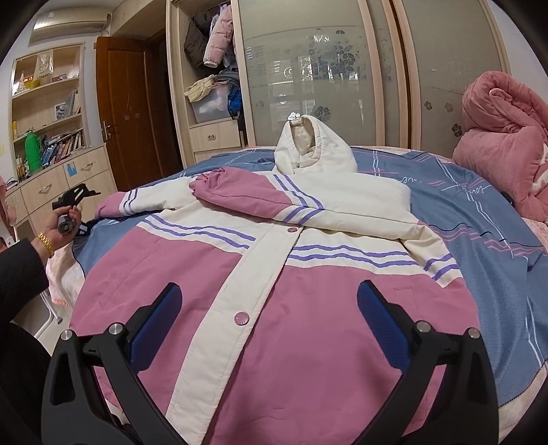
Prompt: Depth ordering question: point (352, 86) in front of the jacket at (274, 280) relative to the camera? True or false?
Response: false

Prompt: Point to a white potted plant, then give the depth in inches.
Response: This image doesn't seem to have a white potted plant in it.

